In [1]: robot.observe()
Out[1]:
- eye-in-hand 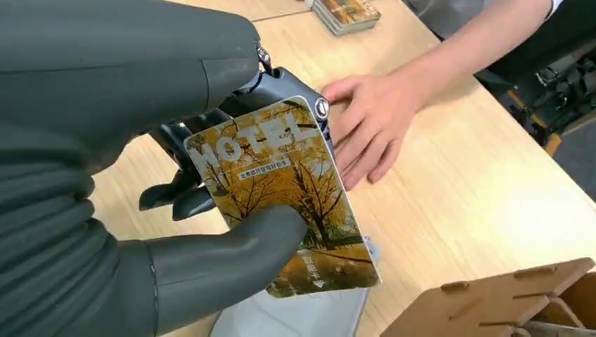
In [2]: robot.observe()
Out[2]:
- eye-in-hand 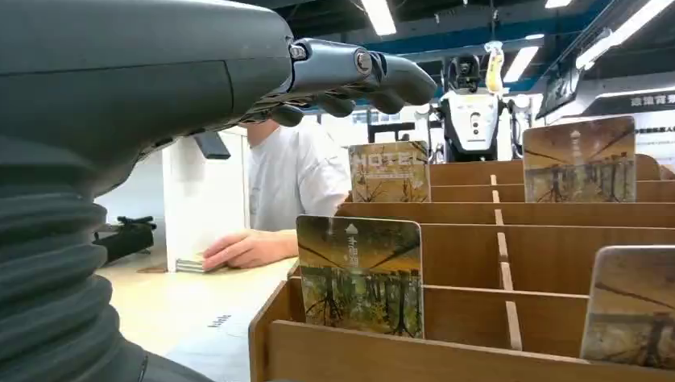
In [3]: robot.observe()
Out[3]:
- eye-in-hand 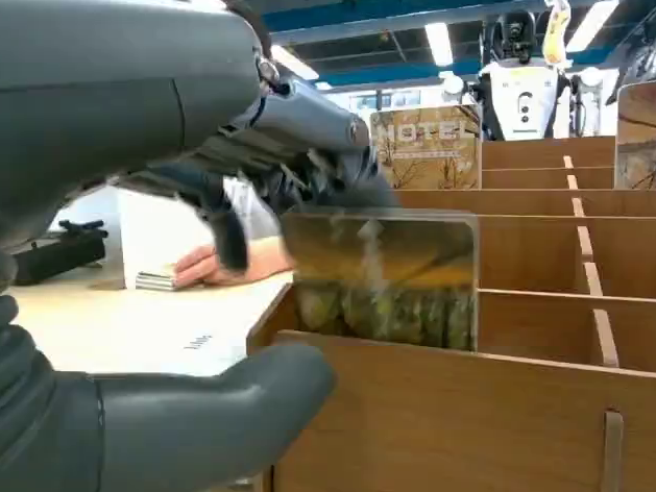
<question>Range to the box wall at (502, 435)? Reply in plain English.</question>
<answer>It's roughly 4.5 inches from the lens.</answer>
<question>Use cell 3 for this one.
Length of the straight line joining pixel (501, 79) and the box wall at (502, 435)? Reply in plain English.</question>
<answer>Approximately 77.0 inches.</answer>
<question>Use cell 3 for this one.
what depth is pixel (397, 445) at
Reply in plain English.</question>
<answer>Roughly 4.9 inches.</answer>
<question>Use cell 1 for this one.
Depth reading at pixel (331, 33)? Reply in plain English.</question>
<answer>Looks like 15.1 inches.</answer>
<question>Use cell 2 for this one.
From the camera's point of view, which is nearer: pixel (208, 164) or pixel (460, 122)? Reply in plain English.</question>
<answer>Pixel (208, 164), it seems.</answer>
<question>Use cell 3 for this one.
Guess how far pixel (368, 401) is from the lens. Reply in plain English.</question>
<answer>The depth is 5.0 inches.</answer>
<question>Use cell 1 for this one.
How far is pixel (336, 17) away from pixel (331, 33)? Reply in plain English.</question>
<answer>0.8 inches or so.</answer>
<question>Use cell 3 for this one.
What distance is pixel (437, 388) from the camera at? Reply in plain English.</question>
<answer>4.7 inches, roughly.</answer>
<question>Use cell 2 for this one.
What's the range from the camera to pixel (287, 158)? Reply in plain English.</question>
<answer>Looks like 28.2 inches.</answer>
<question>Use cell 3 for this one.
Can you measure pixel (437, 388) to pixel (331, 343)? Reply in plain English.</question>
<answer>Somewhere around 1.3 inches.</answer>
